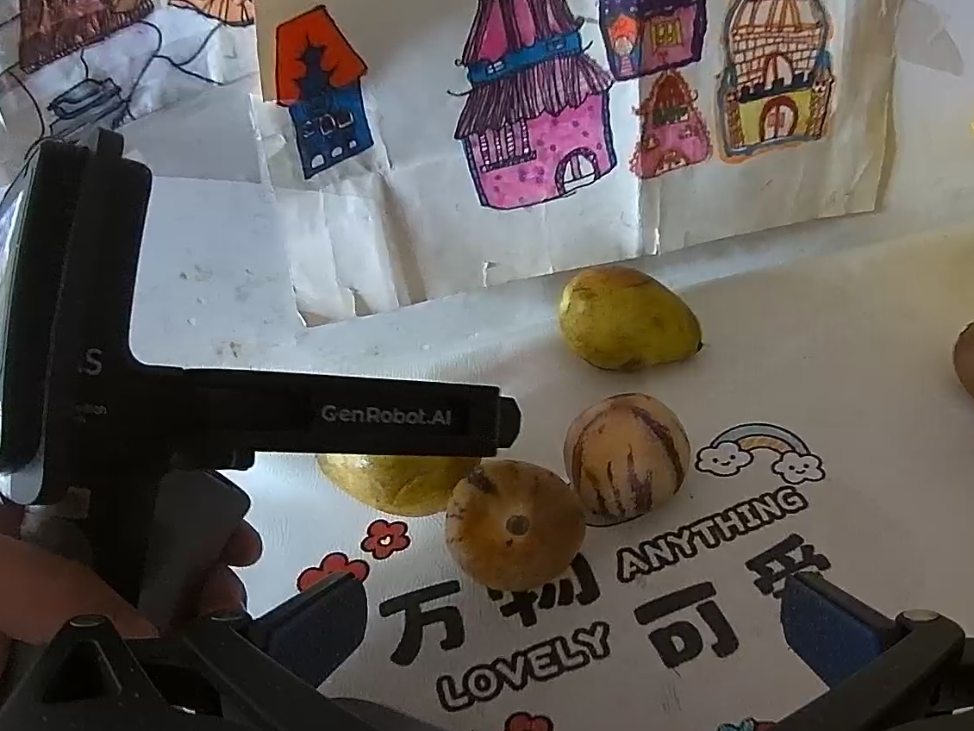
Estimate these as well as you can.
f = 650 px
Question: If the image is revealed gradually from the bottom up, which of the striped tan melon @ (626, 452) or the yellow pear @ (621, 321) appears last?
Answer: the yellow pear

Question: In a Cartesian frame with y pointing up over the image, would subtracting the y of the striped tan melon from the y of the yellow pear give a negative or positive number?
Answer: positive

